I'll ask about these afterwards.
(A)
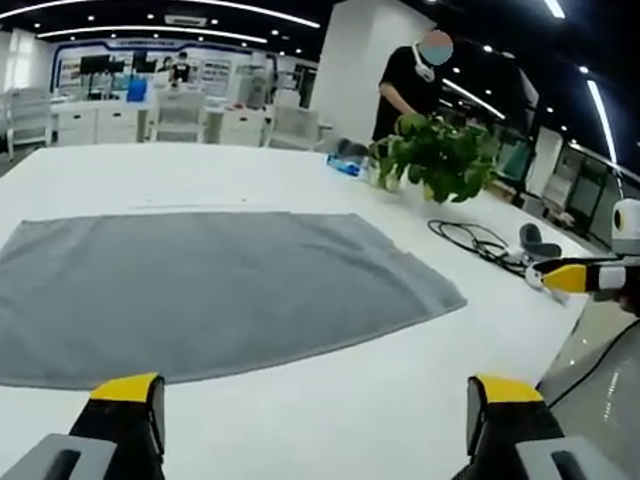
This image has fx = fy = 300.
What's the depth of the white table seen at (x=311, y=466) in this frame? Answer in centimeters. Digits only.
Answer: 18.3
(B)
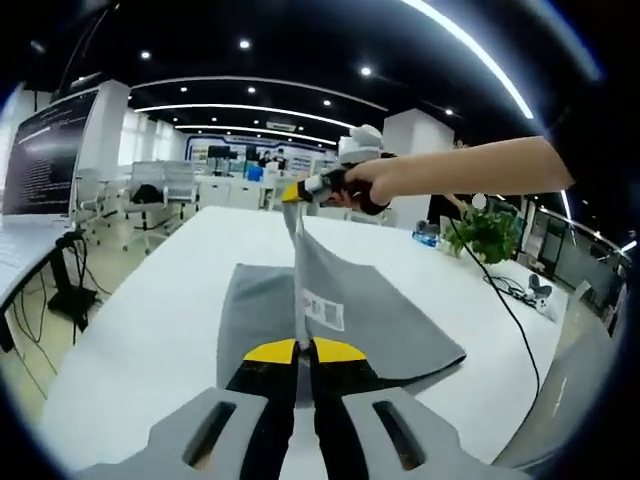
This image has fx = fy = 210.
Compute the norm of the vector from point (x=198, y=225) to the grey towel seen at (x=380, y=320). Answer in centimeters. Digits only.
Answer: 65.3
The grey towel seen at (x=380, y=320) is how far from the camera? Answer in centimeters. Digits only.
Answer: 35.2
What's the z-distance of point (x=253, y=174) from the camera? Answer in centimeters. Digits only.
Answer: 332.1
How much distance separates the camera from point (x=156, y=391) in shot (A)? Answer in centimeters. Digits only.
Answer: 9.0
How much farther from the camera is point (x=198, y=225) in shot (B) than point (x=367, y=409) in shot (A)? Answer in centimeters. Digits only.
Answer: 43.3
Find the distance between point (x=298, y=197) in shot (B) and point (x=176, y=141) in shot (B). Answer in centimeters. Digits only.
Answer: 732.4
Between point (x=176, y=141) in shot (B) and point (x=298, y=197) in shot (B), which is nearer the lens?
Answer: point (x=298, y=197) in shot (B)
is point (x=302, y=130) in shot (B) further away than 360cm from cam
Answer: yes
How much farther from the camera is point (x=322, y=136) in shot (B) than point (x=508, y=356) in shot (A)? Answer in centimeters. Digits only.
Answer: 539.5
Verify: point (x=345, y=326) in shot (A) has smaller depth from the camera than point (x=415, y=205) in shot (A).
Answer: yes
